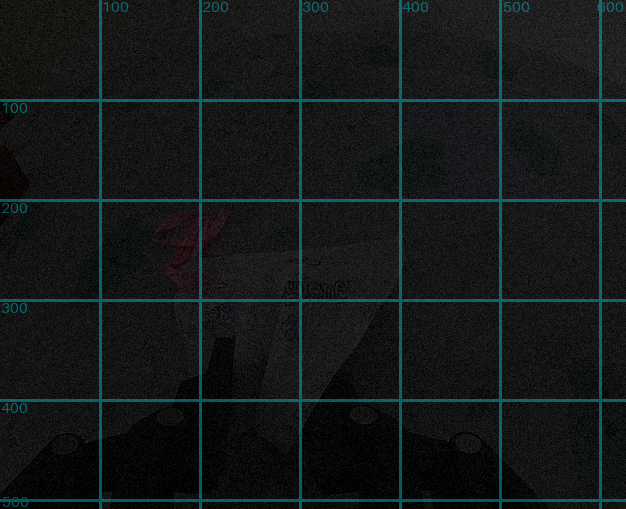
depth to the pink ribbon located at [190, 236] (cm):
18.2
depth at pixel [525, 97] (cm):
25.6
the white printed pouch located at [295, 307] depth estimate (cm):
11.1
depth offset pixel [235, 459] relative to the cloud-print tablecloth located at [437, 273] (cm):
-4.4
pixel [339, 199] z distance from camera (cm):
18.9
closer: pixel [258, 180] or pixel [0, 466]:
pixel [0, 466]
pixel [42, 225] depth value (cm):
21.6
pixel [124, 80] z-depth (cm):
42.8
